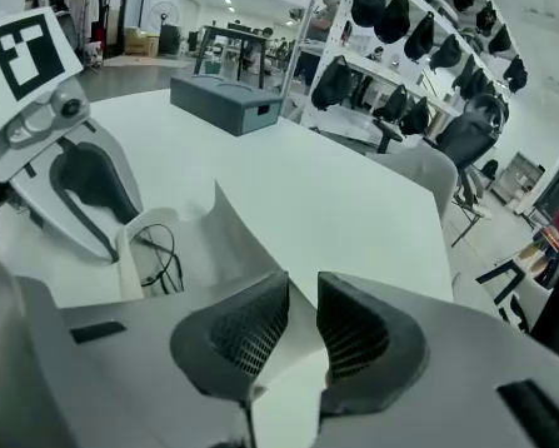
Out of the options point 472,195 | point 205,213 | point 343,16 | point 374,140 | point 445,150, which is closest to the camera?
point 205,213

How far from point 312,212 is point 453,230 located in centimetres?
239.2

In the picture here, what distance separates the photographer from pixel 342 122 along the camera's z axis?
3.054ft

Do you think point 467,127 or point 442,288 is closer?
point 442,288

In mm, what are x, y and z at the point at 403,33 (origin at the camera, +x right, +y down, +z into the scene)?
(547, -834, 467)

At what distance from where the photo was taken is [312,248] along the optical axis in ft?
0.726

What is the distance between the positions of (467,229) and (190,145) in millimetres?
2319

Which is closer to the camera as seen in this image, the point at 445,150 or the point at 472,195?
the point at 445,150

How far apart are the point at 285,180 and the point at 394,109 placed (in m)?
0.945

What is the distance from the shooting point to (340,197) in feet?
0.975

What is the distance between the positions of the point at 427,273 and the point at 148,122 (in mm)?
560

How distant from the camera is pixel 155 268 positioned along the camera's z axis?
17.2cm

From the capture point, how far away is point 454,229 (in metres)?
1.707

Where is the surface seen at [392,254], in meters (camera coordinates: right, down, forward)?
(0.151, 0.047, 0.236)

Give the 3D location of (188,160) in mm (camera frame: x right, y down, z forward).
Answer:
(-144, -92, 272)

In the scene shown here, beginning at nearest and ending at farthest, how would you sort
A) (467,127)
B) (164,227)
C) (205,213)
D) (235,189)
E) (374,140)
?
(164,227)
(205,213)
(235,189)
(467,127)
(374,140)

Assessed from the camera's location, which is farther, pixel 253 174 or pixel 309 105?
pixel 309 105

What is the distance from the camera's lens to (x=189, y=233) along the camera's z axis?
7.68 inches

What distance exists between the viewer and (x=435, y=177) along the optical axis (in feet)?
2.222

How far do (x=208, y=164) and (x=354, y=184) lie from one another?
0.848ft

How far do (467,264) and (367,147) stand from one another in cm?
164.1

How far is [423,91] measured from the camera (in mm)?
767

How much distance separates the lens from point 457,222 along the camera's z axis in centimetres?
181.4
